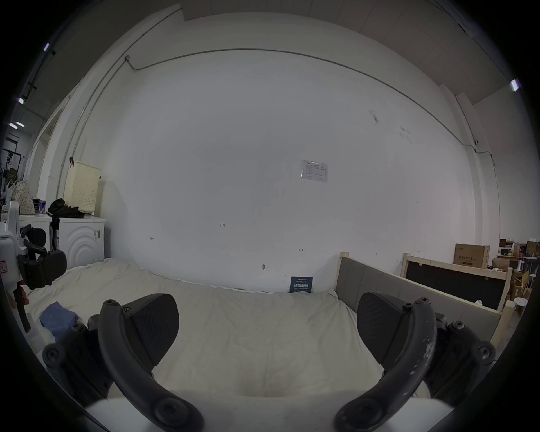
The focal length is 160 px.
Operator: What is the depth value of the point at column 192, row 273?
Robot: Roughly 112.4 cm.
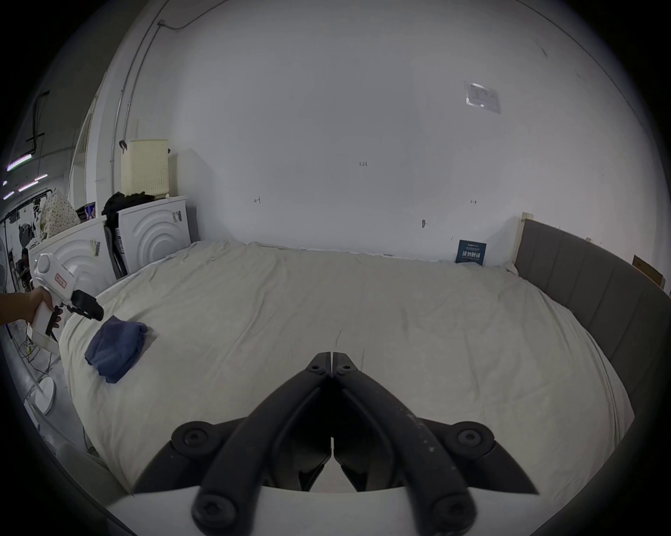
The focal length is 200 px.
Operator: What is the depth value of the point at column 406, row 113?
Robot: Roughly 76.3 cm.
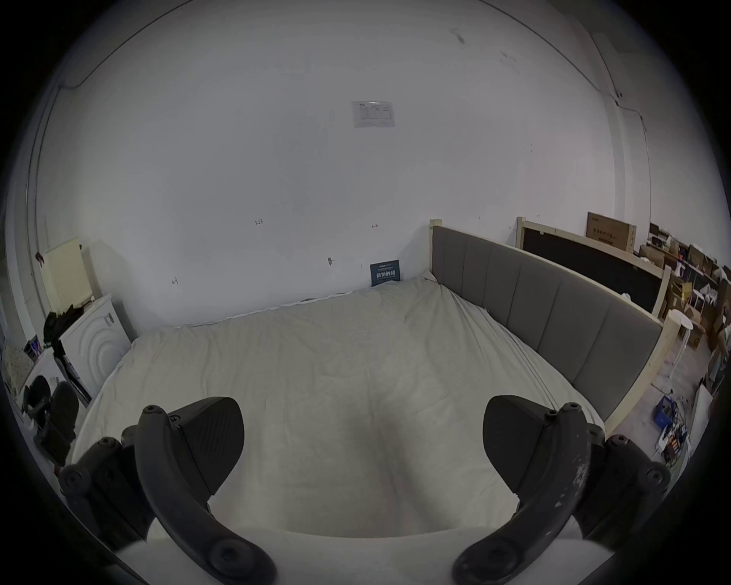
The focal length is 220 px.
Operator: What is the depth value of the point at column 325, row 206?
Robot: Roughly 104.8 cm.
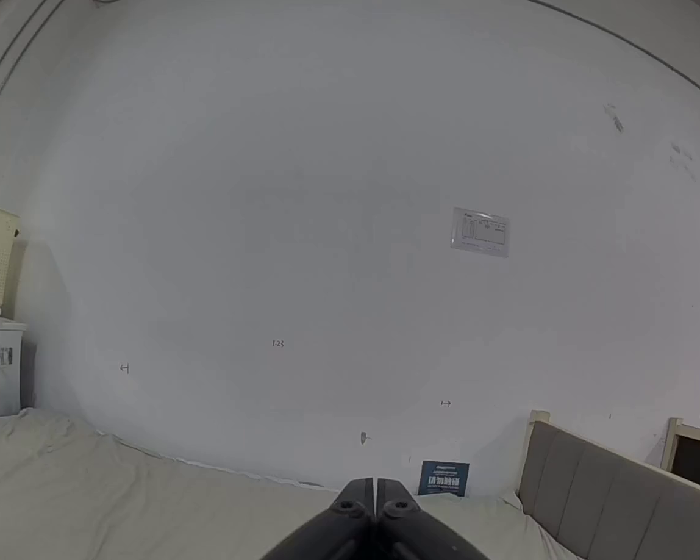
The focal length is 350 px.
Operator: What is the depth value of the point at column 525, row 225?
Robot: Roughly 122.6 cm.
